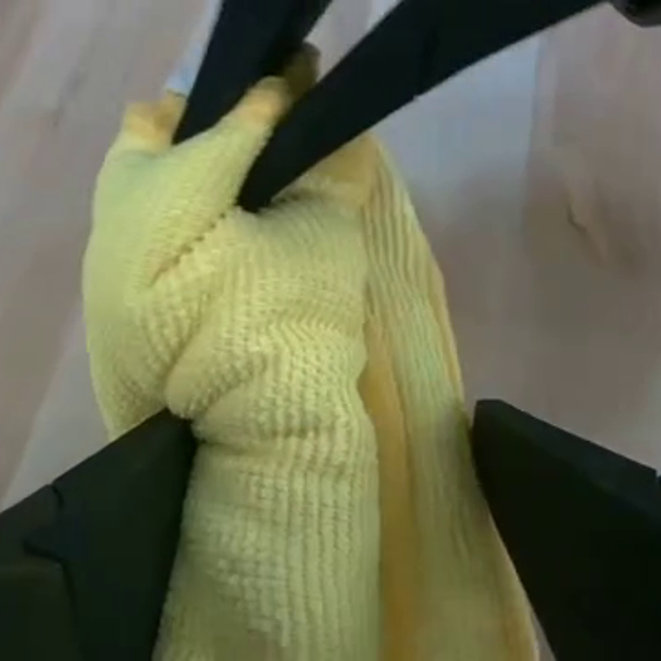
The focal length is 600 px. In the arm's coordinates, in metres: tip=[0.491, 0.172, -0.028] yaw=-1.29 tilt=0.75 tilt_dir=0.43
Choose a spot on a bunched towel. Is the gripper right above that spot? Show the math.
Bunched towel: at (257, 368)
Spot straight below the gripper: (349, 431)
Error right in the picture ≈ -0.012 m
Error up in the picture ≈ 0.003 m
Picture right, in the arm's axes = (cos(yaw), sin(yaw)) = (cos(-1.29), sin(-1.29)) = (0.277, -0.961)
Picture up, in the arm's axes = (-sin(yaw), cos(yaw)) = (0.961, 0.277)
Move = error right · picture right + error up · picture up = -0.012 · (0.277, -0.961) + 0.003 · (0.961, 0.277) = (0.000, 0.012) m
Target = tip + move = (0.491, 0.172) + (0.000, 0.012) = (0.491, 0.184) m
Distance to move = √(0.000² + 0.012²) = 0.012 m
Lined up (within 0.02 m)? 0.012 < 0.02, so yes
